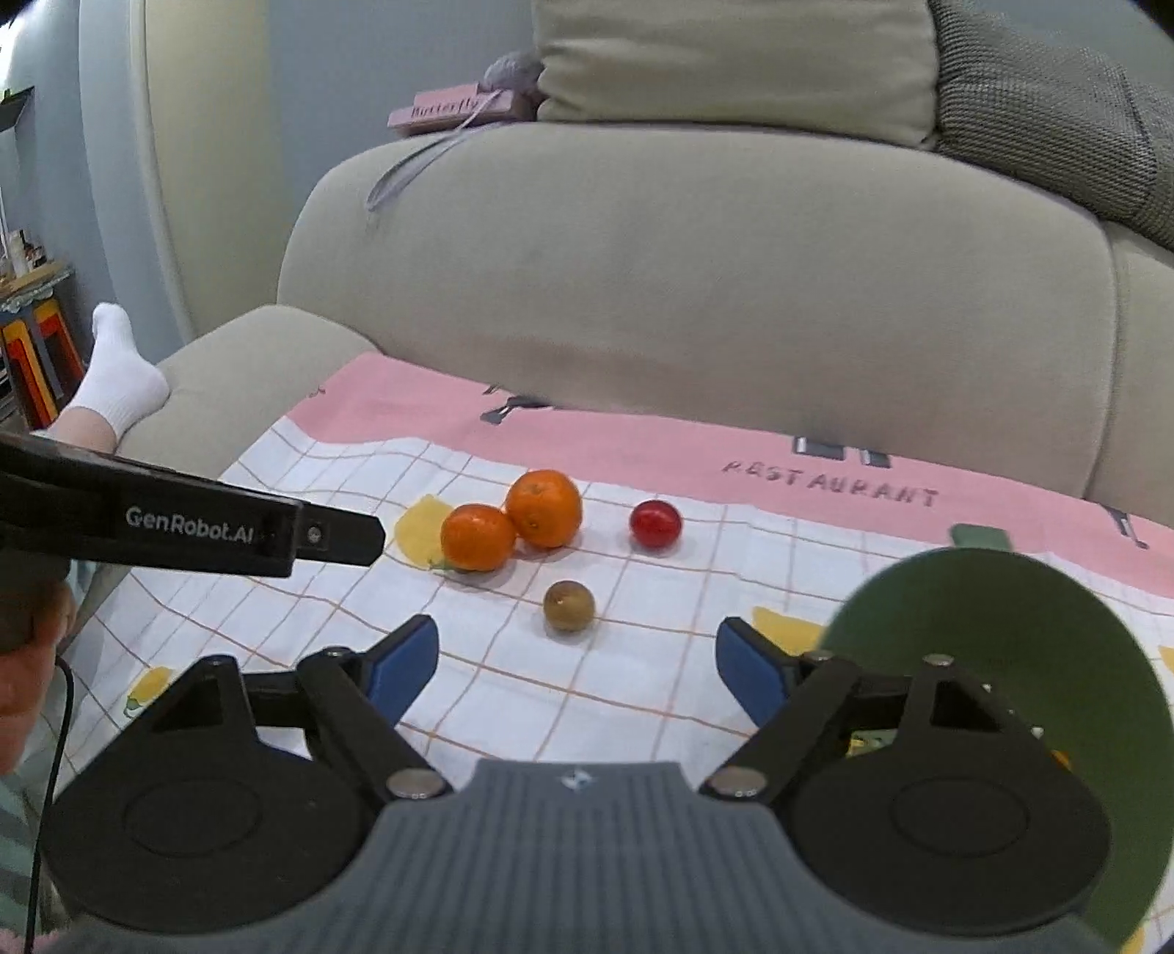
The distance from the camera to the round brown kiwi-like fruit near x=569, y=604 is 272 mm.
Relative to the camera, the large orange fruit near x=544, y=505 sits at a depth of 315 mm.
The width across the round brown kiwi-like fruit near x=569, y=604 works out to 26 mm.
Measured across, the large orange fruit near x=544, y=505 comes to 46 mm.
